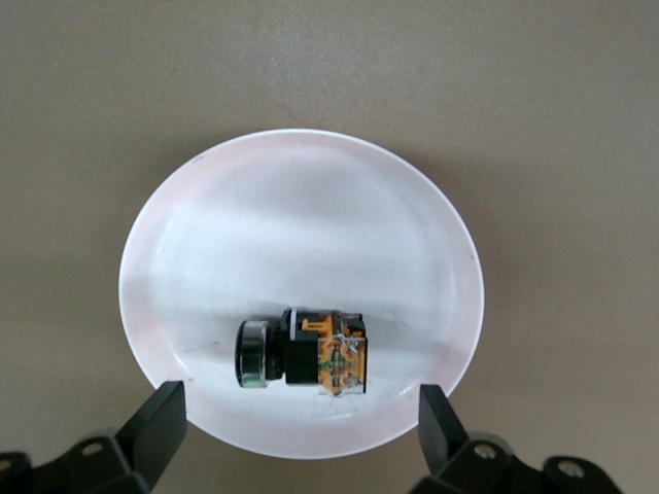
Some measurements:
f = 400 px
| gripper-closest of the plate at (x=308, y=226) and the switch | the switch |
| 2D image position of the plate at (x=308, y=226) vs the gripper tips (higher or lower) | higher |
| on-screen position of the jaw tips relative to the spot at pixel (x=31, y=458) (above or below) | above |
